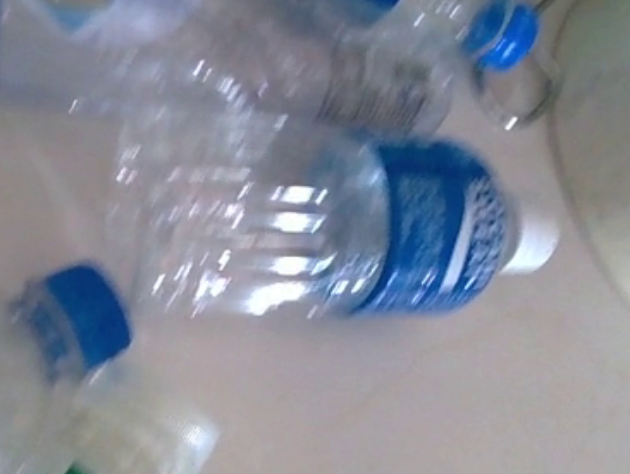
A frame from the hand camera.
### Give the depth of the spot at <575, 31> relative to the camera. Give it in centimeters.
34

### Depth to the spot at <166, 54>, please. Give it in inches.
8

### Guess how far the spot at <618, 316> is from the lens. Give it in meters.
0.33

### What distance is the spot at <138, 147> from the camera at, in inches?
8

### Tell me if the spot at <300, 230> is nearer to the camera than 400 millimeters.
Yes

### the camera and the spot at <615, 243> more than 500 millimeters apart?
No

